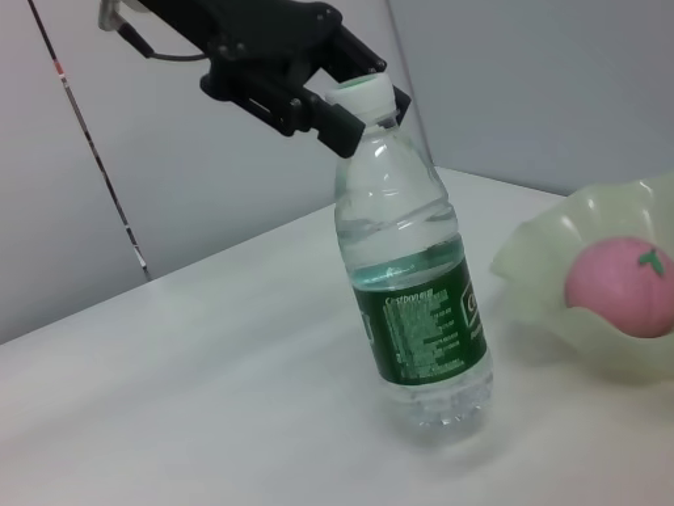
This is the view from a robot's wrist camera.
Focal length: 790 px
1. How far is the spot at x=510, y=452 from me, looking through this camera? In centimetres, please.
42.0 centimetres
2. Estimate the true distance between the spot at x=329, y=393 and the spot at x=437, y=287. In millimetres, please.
167 millimetres
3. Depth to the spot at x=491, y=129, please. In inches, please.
31.5 inches
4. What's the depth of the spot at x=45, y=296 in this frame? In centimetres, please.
84.4 centimetres
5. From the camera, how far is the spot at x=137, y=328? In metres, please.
0.732 metres
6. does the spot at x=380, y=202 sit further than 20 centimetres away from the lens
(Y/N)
Y
